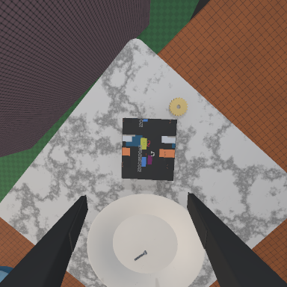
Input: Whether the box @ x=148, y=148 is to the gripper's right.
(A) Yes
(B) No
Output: A
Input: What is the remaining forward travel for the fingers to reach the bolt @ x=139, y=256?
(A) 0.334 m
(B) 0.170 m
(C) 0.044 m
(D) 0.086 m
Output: B
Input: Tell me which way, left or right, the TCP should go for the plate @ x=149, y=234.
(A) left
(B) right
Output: B
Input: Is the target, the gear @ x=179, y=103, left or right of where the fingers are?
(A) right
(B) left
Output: A
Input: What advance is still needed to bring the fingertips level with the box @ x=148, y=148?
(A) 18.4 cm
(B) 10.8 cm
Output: A
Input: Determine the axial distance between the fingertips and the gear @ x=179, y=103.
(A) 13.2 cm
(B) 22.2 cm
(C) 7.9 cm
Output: B
